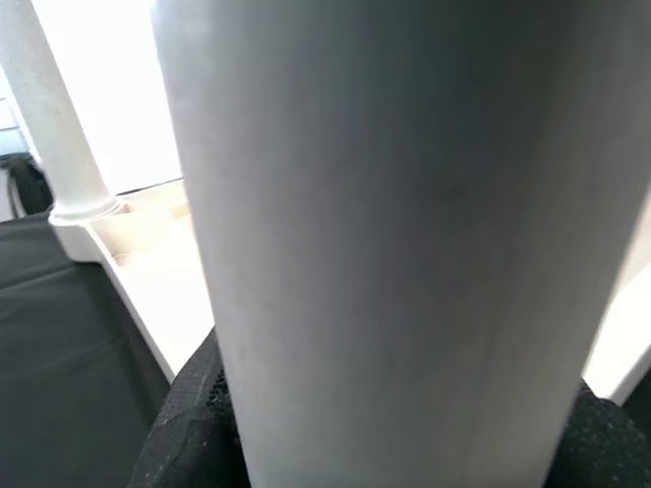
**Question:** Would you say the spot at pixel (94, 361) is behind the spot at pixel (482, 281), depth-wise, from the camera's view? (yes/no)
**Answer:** Yes

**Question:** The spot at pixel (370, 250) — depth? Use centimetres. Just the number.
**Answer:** 4.6

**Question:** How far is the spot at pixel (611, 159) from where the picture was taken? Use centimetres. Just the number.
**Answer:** 4.2

